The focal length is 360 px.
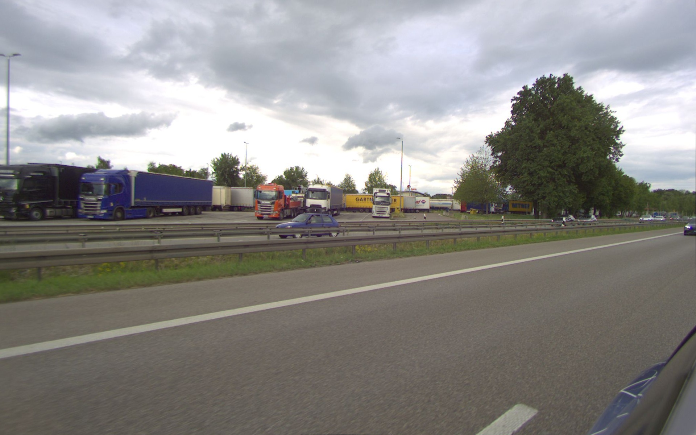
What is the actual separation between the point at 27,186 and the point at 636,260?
34.2 metres

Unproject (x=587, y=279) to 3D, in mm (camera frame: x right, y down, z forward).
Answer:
(5602, 1453, 8261)

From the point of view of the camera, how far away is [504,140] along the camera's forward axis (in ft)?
206

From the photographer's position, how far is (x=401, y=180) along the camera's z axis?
192 feet

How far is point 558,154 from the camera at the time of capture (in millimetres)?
54880

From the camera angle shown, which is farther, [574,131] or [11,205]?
[574,131]

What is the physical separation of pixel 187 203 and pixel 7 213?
15.0 metres

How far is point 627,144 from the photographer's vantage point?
180ft

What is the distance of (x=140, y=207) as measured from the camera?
3192 cm

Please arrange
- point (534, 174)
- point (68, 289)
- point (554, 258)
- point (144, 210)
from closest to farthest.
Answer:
point (68, 289) → point (554, 258) → point (144, 210) → point (534, 174)

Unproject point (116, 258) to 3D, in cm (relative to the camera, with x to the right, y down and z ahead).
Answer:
(-458, 87, 727)

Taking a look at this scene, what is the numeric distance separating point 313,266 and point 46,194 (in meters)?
26.7

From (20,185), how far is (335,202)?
102ft

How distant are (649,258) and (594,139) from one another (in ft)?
169

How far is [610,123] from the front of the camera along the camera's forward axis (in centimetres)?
5230

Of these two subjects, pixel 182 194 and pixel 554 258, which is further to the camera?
pixel 182 194

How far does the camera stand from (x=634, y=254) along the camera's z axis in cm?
1360

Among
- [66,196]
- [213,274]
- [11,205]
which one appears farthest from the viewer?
[66,196]

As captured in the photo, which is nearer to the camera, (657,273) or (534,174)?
(657,273)

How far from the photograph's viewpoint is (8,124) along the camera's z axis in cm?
2818

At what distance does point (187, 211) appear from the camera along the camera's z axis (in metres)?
38.2

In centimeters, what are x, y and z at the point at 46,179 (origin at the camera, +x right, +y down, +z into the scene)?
(-2137, -234, 2589)

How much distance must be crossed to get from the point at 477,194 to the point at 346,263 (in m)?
62.3
